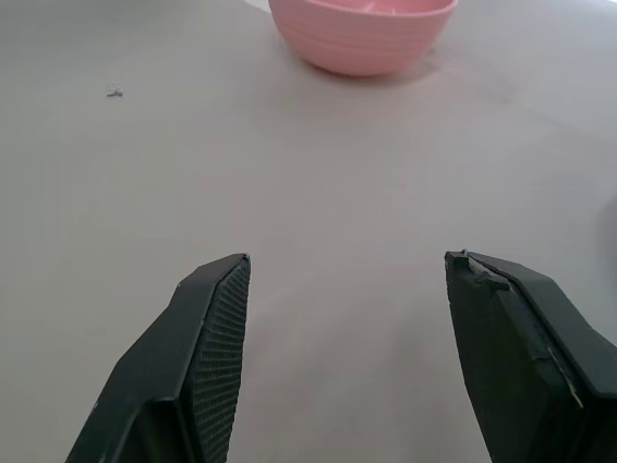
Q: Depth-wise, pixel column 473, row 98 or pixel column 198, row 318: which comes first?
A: Pixel column 198, row 318.
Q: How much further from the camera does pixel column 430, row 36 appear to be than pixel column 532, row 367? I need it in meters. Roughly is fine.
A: 0.22 m.
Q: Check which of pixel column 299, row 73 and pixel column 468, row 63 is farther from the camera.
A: Pixel column 468, row 63.
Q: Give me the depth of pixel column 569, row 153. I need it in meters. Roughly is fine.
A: 0.28 m.
